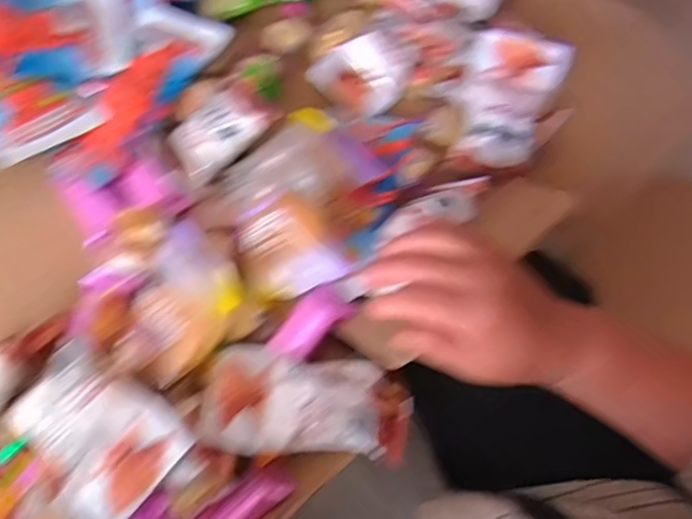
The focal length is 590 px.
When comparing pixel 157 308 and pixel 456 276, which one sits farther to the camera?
pixel 157 308

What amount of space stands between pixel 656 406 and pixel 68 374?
1.335 feet

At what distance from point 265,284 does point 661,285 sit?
1.262 m

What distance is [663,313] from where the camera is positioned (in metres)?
1.499

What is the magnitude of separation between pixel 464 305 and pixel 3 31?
1.580 feet

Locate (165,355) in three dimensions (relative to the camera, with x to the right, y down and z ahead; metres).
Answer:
(-0.132, 0.071, 0.431)

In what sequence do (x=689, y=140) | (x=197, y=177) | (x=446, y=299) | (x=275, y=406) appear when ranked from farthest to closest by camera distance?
(x=689, y=140) > (x=197, y=177) > (x=275, y=406) > (x=446, y=299)

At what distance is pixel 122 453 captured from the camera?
39.5cm

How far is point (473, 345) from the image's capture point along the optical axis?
380mm

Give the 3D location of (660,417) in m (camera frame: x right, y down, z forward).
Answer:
(0.211, 0.106, 0.395)

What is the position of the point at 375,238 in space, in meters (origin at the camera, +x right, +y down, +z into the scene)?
(0.025, -0.017, 0.497)

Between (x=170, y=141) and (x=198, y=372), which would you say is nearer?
(x=198, y=372)

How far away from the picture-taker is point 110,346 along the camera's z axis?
0.434 meters

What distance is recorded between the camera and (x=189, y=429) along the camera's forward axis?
40.1 centimetres

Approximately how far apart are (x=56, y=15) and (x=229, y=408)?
0.409m

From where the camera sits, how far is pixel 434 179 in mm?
560

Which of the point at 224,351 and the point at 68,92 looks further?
the point at 68,92

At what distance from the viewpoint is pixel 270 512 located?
16.06 inches

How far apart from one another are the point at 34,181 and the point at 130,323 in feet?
0.605

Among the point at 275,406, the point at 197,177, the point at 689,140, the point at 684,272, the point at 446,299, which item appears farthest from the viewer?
the point at 684,272

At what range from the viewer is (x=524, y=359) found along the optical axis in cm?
38.2

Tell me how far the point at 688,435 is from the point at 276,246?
313mm

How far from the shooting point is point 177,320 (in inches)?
16.98
